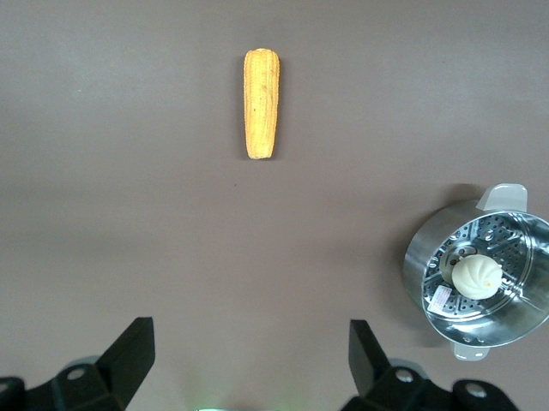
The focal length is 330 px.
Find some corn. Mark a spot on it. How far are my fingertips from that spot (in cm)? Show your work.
Where the fingertips would meet: pixel (254, 327), depth ≈ 16.4 cm
Corn: pixel (262, 63), depth ≈ 46.2 cm
Ahead = object depth - fingertip depth = 46.2 - 16.4 = 29.8 cm
Right of the fingertips ≈ -1.0 cm
Down from the fingertips ≈ -26.0 cm
Distance = √(ahead² + right² + down²) = √(29.8² + (-1.0)² + (-26.0)²) = 39.6 cm
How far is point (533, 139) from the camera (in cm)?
55.0
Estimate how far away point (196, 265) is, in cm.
58.5
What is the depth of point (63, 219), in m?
0.555
